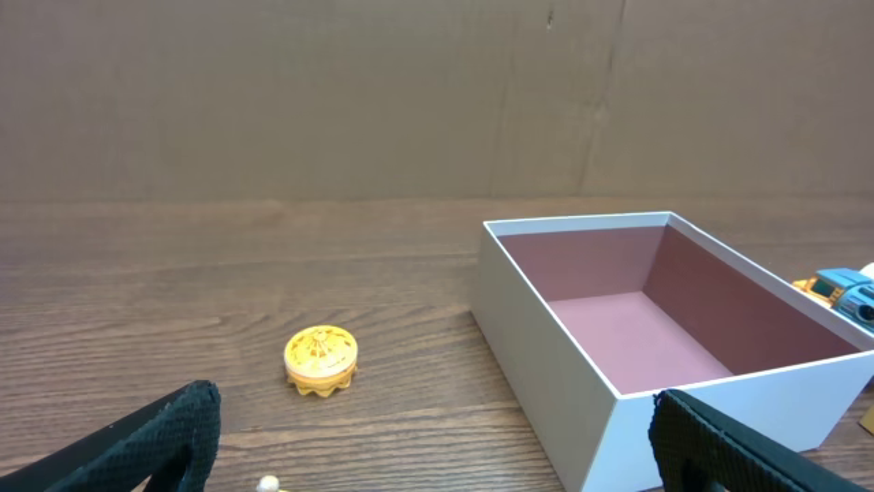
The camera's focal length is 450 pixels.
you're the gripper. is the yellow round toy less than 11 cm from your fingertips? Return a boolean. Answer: false
